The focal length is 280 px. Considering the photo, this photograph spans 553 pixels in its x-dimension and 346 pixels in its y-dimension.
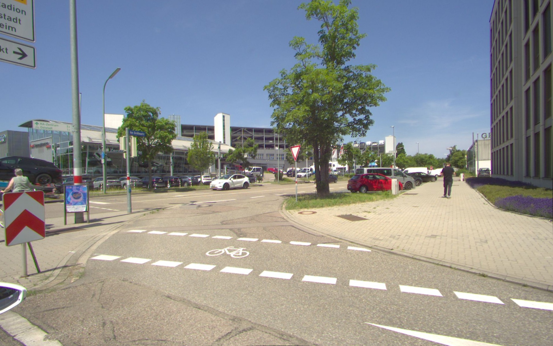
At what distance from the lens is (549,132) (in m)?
17.8

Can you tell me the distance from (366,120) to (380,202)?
4.98 meters

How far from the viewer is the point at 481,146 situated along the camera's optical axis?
193ft

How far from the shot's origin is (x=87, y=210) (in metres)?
9.61

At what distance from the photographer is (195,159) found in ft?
120

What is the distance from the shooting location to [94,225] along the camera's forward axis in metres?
9.11

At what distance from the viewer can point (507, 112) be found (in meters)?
30.0

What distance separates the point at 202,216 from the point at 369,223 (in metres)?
6.16

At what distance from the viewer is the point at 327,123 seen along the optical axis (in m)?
14.4

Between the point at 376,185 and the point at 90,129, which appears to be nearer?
the point at 376,185

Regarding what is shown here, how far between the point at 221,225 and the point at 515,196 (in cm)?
1216

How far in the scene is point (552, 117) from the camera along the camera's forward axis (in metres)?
16.7

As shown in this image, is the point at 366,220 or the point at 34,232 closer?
the point at 34,232

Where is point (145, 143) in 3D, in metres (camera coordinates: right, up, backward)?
(-11.85, 2.97, -25.44)

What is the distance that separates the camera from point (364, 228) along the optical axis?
27.0 ft

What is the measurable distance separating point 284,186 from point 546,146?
2472cm

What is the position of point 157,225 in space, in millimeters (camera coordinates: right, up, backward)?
(-3812, -1439, -9018)

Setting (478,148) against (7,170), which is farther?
(478,148)

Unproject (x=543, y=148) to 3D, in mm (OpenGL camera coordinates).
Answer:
(17069, 1845, -18122)

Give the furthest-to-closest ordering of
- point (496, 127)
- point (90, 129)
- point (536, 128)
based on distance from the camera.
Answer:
point (90, 129), point (496, 127), point (536, 128)

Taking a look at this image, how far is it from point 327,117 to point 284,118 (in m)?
2.52

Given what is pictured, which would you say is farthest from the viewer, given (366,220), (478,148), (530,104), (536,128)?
(478,148)

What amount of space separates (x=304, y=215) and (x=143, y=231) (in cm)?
576
